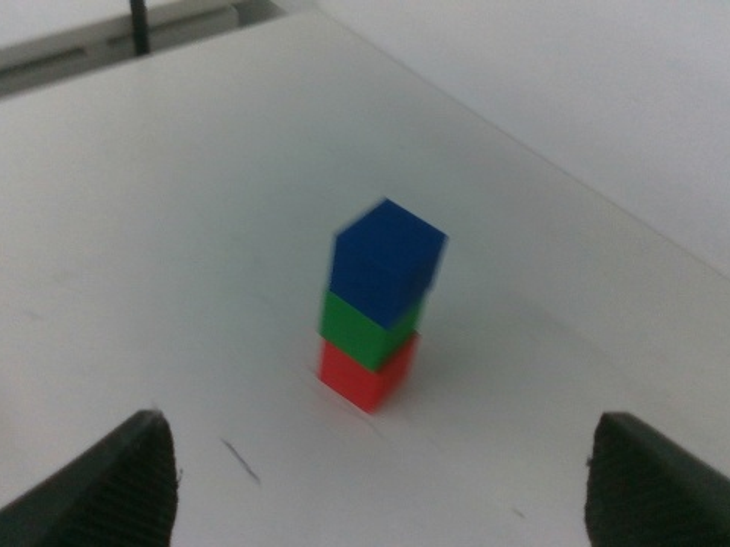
Q: Is 20 inches more than the distance from the fingertips to the red cube at pixel x=365, y=386? (yes/no)
A: yes
Q: left shift needed to align gripper with the blue cube at pixel x=388, y=248? (yes/no)
A: no
Q: How much farther forward along the tool axis is the green cube at pixel x=368, y=342 than the fingertips?
A: 12 inches
Q: How far ahead of the fingertips, along the gripper's axis, is the blue cube at pixel x=388, y=248?
A: 12 inches
